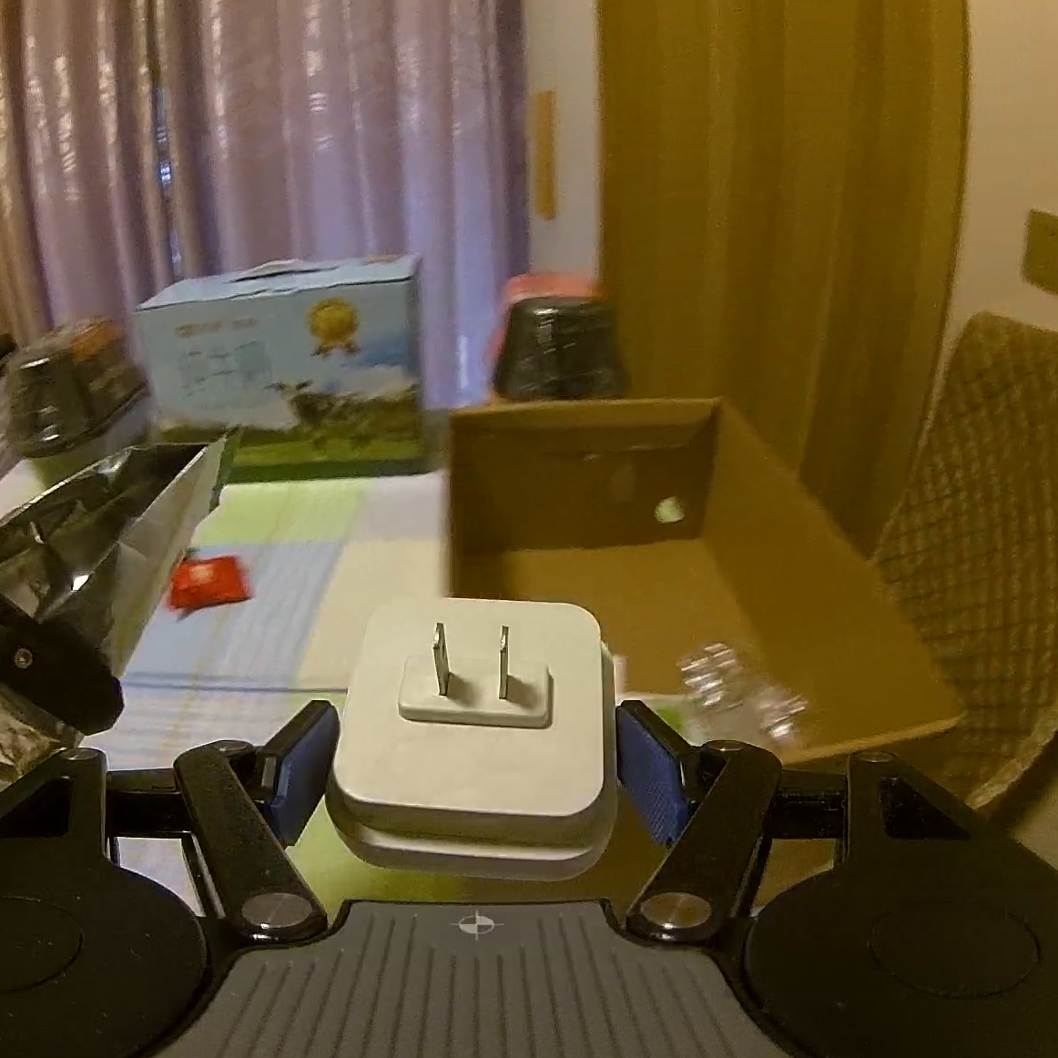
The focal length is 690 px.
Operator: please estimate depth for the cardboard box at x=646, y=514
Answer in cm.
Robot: 54.9 centimetres
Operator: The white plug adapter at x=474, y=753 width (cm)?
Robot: 5.1 centimetres
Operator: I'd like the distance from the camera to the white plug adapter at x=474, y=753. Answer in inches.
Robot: 4.7 inches
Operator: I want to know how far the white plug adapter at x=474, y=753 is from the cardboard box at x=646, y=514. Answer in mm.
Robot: 456 millimetres
